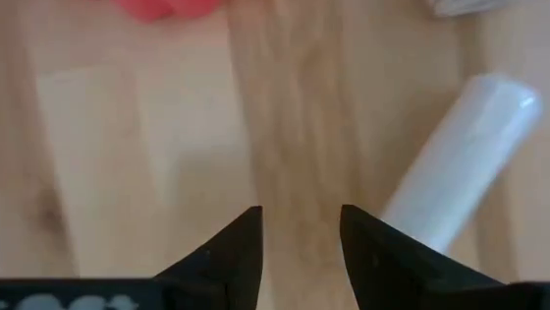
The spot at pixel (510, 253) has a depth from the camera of 139 millimeters.
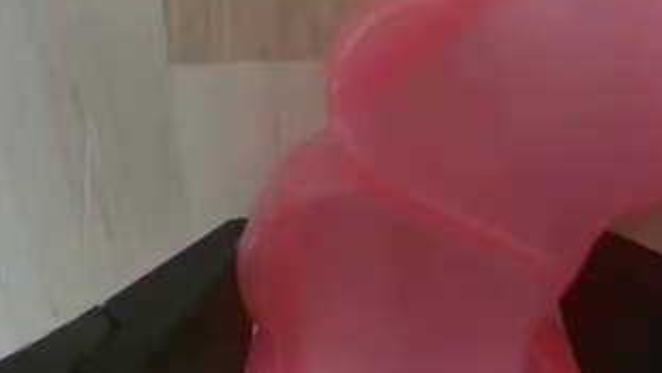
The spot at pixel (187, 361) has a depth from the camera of 74 millimeters.
